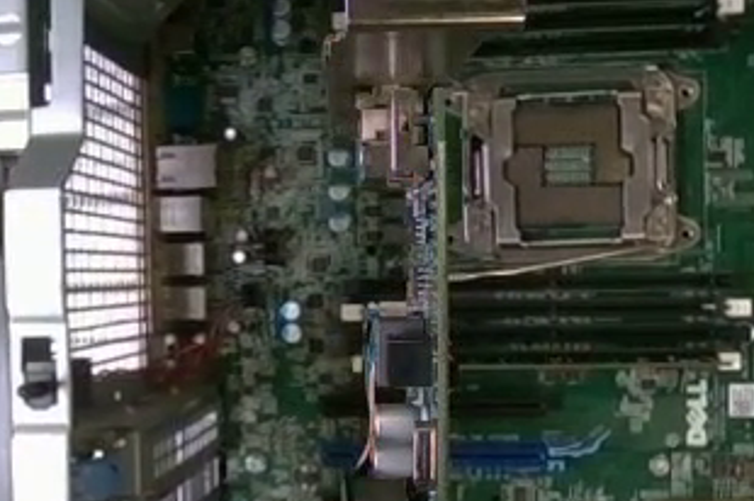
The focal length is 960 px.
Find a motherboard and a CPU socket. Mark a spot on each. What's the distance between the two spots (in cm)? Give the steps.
Motherboard: at (674, 220), depth ≈ 37.6 cm
CPU socket: at (572, 147), depth ≈ 37.9 cm
Difference across the image ≈ 4.9 cm
Depth difference = 37.9 - 37.6 = 0.3 cm
Distance = sqrt(difference across the image^2 + depth difference^2) = sqrt(4.9^2 + 0.3^2) = 4.9 cm
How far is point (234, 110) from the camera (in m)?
0.398
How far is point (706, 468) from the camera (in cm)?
38.0
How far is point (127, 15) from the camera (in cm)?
32.2
